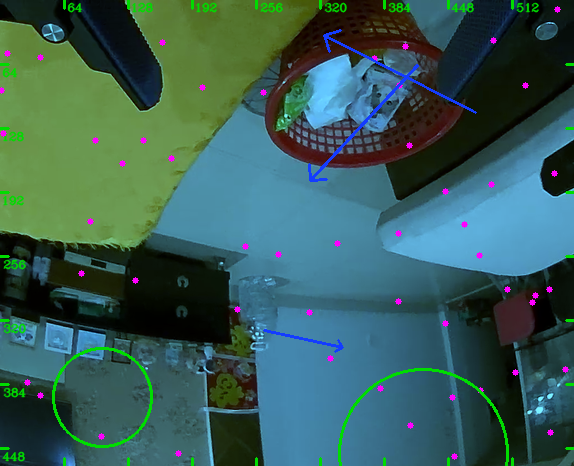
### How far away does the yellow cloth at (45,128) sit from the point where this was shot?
30.9 cm

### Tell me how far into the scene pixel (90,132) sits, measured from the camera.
32.8 cm

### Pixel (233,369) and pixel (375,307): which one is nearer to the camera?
Pixel (233,369)

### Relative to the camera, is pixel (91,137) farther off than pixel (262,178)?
No

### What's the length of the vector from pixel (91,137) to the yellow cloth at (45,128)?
6.2 cm

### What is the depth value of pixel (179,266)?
154.1 cm

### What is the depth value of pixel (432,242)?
60.8 cm

